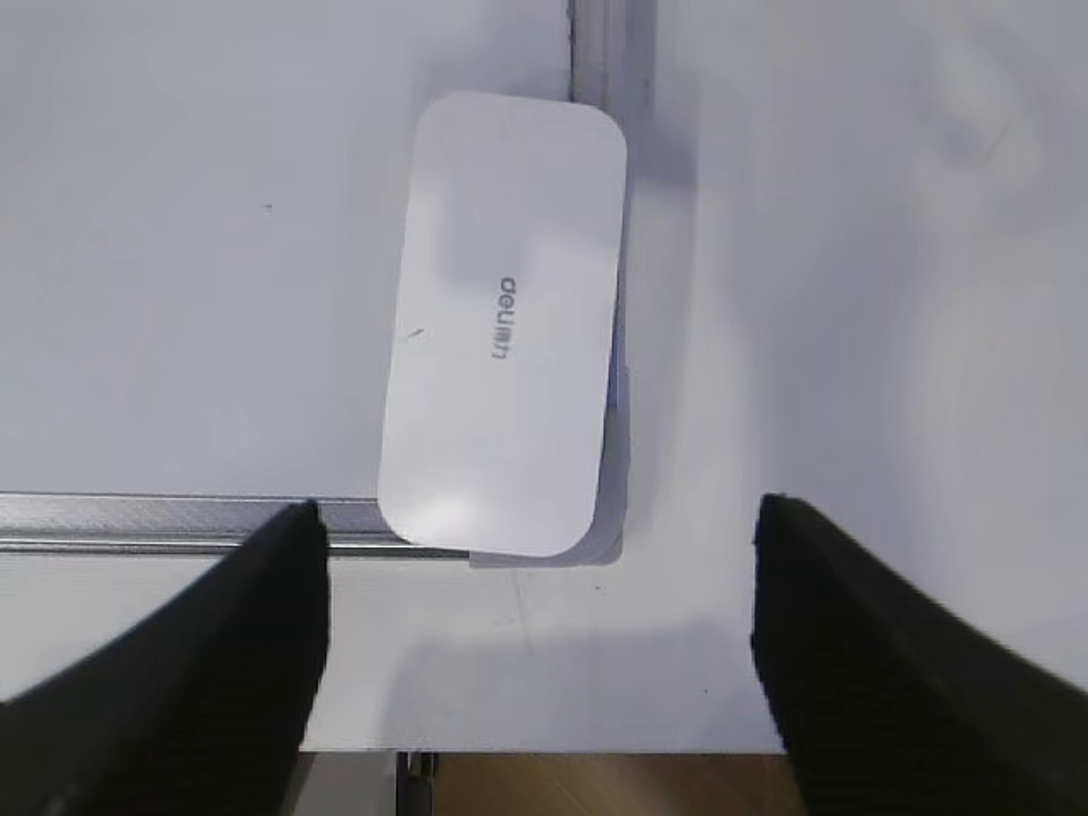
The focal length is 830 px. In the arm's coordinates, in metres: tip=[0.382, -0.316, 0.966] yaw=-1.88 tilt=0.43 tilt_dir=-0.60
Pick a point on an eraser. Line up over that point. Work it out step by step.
Eraser: at (502, 325)
Going straight down, the gripper lands at: (479, 462)
Error right in the image ≈ 0.006 m
Error up in the image ≈ 0.039 m
Image right, in the arm's axes = (cos(yaw), sin(yaw)) = (cos(-1.88), sin(-1.88)) = (-0.304, -0.953)
Image up, in the arm's axes = (-sin(yaw), cos(yaw)) = (0.953, -0.304)
Move = error right × image right + error up × image up = 0.006 × (-0.304, -0.953) + 0.039 × (0.953, -0.304) = (0.035, -0.018) m
Goal = tip + move = (0.382, -0.316) + (0.035, -0.018) = (0.417, -0.334) m
Distance to move = √(0.035² + (-0.018)²) = 0.039 m
Lined up before moving (within 0.02 m)? 0.039 ≥ 0.02, so no
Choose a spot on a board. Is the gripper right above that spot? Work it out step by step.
Board: at (206, 255)
Going straight down, the gripper lands at: (479, 462)
Error right in the image ≈ -0.082 m
Error up in the image ≈ 0.062 m
Image right, in the arm's axes = (cos(yaw), sin(yaw)) = (cos(-1.88), sin(-1.88)) = (-0.304, -0.953)
Image up, in the arm's axes = (-sin(yaw), cos(yaw)) = (0.953, -0.304)
Move = error right × image right + error up × image up = -0.082 × (-0.304, -0.953) + 0.062 × (0.953, -0.304) = (0.084, 0.059) m
Goal = tip + move = (0.382, -0.316) + (0.084, 0.059) = (0.466, -0.257) m
Distance to move = √(0.084² + 0.059²) = 0.103 m
Lined up (within 0.02 m)? 0.103 ≥ 0.02, so no
